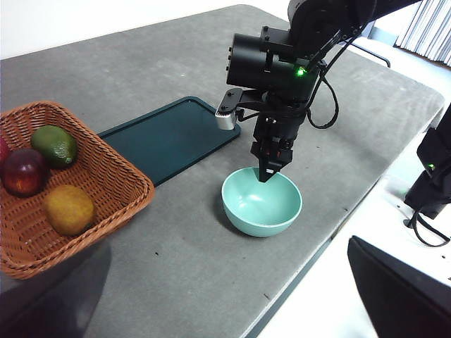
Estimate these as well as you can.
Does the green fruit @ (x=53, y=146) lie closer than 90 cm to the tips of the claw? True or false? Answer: true
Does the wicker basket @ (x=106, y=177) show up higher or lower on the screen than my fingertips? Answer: higher
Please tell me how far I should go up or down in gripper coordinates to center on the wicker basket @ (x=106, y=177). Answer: down: 11.1 cm
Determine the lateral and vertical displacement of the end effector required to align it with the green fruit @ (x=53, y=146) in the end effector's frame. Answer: left: 26.5 cm and down: 6.5 cm
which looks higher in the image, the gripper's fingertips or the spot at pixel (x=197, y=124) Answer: the spot at pixel (x=197, y=124)
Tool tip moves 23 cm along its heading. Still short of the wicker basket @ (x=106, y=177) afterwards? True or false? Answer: true
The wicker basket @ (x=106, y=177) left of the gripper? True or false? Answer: true
